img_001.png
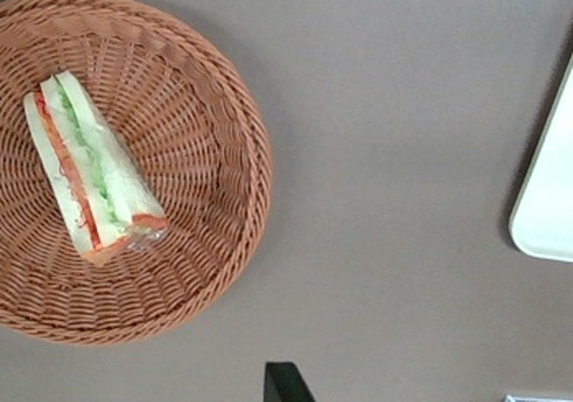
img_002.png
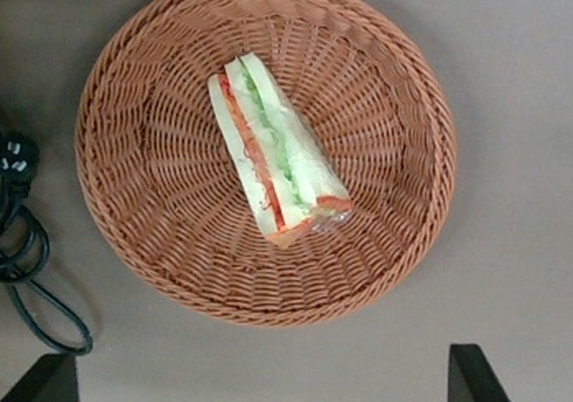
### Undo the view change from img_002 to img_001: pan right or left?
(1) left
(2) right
1

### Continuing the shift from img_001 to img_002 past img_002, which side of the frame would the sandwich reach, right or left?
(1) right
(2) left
1

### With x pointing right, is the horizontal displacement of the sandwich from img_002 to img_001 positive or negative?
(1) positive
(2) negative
2

